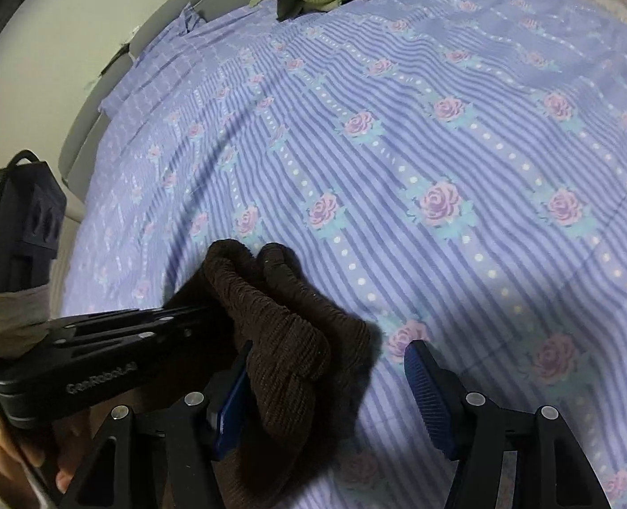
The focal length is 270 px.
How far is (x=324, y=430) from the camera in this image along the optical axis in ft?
0.320

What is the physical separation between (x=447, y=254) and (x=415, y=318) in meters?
0.028

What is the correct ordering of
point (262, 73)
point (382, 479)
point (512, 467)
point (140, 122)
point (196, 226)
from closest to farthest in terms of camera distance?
point (512, 467) → point (382, 479) → point (196, 226) → point (262, 73) → point (140, 122)

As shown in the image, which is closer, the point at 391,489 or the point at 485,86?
the point at 391,489

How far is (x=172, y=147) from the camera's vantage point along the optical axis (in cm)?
32.8

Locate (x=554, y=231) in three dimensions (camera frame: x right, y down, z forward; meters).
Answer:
(0.092, -0.011, 0.076)

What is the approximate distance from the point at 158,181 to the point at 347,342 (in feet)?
1.025

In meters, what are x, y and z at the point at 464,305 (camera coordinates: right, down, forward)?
(0.055, 0.018, 0.089)

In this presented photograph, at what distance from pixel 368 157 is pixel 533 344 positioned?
0.115m

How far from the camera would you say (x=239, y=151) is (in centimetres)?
20.9

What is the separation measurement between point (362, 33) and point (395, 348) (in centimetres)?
27.2

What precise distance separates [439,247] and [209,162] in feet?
0.700

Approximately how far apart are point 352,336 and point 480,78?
6.34 inches

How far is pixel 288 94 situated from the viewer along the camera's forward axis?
208mm

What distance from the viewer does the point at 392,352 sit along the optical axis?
0.319ft

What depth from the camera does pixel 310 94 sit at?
7.50 inches

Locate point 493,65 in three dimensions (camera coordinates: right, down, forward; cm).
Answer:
(10.8, -12.2, 11.4)

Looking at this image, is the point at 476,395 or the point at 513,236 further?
the point at 513,236

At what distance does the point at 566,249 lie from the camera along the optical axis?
0.233 feet

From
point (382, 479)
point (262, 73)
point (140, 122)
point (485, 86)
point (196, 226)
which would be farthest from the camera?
point (140, 122)

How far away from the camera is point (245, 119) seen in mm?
229

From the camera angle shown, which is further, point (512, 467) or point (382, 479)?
point (382, 479)

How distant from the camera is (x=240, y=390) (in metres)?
0.081
